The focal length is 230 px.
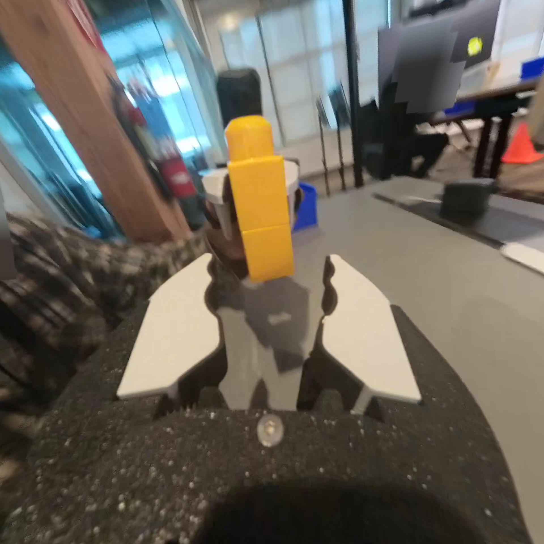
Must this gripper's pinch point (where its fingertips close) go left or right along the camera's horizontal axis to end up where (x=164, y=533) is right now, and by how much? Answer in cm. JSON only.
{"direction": "left", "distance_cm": 1.7}

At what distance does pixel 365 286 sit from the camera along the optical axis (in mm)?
100

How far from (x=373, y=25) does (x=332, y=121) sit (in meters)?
1.898

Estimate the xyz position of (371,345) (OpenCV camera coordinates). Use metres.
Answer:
(0.032, 0.024, 0.073)

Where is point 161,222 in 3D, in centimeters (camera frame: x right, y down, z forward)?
(-40.3, -18.1, 82.9)

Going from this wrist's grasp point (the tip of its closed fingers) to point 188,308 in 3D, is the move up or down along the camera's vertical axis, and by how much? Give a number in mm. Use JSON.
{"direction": "down", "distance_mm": 23}

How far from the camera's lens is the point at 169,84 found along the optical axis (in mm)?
4001

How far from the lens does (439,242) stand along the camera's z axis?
42.3 cm

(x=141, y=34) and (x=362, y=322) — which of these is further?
(x=141, y=34)

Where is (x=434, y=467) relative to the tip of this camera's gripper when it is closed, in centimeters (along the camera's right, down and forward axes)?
(3.2, 4.7, -9.9)

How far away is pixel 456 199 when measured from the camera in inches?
19.30

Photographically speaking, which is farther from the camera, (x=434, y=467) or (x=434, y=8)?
(x=434, y=8)

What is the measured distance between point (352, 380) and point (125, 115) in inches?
37.36

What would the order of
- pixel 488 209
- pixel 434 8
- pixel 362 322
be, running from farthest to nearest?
pixel 434 8 > pixel 488 209 > pixel 362 322

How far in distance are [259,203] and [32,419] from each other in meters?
0.361

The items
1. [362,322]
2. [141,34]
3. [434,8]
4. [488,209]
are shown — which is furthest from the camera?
[141,34]

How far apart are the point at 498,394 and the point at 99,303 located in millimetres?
537

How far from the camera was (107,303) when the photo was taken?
16.30 inches

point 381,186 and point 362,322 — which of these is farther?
point 381,186

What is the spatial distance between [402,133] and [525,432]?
2614 mm

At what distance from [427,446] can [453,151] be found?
5276mm

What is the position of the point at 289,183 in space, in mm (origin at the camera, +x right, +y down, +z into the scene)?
(12, -61, 157)

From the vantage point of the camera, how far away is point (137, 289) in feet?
1.401

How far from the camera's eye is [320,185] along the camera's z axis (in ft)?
13.674

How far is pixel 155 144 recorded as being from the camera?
0.745 m

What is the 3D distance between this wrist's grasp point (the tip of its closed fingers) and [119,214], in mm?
880

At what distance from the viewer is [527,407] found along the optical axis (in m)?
0.192
